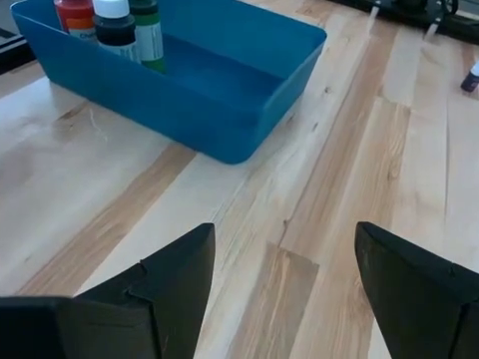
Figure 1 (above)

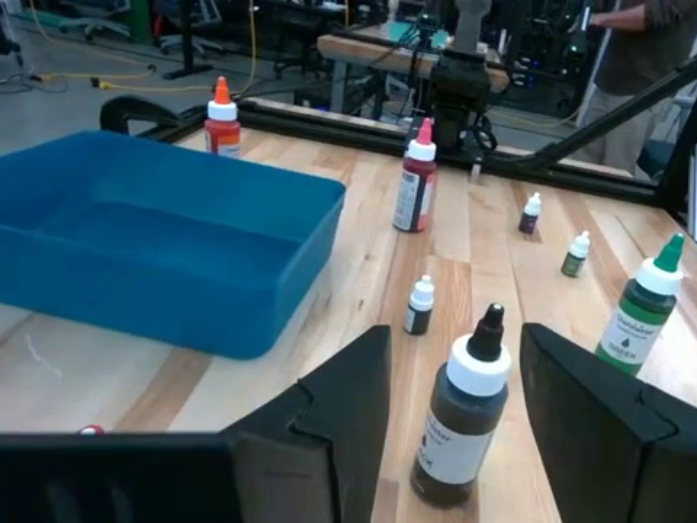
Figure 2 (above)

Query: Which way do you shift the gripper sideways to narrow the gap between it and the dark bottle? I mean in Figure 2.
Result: right
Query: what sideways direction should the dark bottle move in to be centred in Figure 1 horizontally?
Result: right
